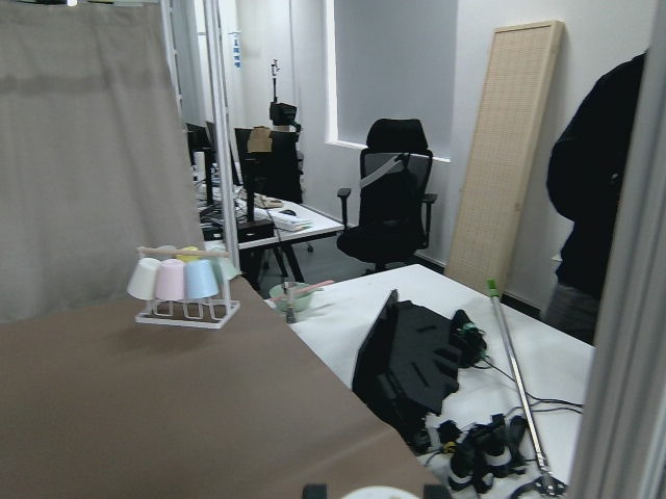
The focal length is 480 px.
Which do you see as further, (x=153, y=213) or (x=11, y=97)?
(x=153, y=213)

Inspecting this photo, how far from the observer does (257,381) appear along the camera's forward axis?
3.128 ft

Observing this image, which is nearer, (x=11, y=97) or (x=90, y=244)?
(x=11, y=97)

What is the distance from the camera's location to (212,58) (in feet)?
4.228

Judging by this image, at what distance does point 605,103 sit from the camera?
118.8 centimetres

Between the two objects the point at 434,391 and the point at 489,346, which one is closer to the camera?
the point at 434,391

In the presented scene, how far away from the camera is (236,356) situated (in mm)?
1045

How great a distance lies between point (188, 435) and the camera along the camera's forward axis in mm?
812

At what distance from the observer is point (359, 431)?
0.803 m

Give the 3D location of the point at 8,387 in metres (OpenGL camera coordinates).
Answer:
(-0.649, -0.278, -0.956)

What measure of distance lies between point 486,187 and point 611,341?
2455 millimetres

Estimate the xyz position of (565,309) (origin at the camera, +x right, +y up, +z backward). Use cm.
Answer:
(66.3, -17.6, -138.0)

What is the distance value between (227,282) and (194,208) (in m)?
0.845

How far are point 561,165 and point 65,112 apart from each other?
161.8 cm

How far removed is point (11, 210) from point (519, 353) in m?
1.705

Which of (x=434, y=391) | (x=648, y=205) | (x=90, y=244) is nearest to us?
(x=648, y=205)

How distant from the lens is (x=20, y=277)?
1.724m

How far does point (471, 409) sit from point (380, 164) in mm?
2515

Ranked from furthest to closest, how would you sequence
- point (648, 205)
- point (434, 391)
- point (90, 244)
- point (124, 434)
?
point (90, 244), point (434, 391), point (124, 434), point (648, 205)

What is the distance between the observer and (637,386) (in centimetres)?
38.7

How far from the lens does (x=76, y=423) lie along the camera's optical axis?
0.847m

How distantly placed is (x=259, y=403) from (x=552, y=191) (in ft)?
3.050

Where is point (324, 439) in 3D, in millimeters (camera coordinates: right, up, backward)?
(-17, -314, -790)
